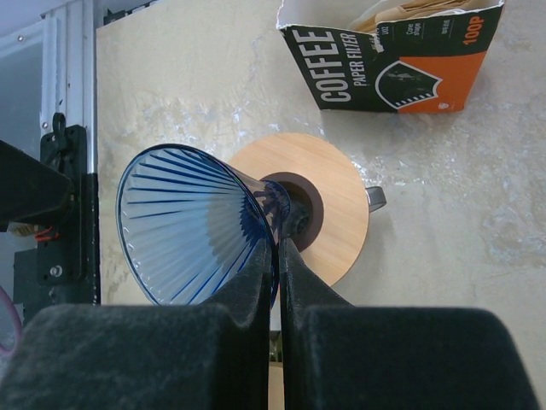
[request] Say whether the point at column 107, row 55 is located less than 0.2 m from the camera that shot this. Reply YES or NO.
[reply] NO.
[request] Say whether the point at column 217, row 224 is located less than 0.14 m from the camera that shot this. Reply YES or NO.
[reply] NO.
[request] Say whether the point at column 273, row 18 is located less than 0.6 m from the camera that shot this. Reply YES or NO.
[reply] YES.
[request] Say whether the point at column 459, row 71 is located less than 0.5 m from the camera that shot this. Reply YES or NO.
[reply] YES.
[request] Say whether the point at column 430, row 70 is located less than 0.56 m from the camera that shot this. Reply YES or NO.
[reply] YES.
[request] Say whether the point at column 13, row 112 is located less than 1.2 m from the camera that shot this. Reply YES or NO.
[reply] YES.
